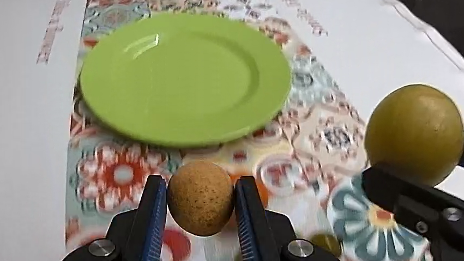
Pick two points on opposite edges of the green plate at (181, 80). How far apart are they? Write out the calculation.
Real size ≈ 21.2 cm
Edge pixels: (80, 73), (289, 87)
Apparent size = √((289 - 80)² + (87 - 73)²) = 209 px
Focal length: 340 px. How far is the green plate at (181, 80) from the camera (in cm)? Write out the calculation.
Distance = focal length · real size / apparent size = 340 · 21.2 / 209 = 34.5 cm
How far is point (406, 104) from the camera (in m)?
0.13
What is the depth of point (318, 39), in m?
0.44
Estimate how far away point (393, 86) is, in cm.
36.7
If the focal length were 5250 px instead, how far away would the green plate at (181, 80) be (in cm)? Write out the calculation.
Distance = focal length · real size / apparent size = 5250 · 21.2 / 209 = 532.5 cm
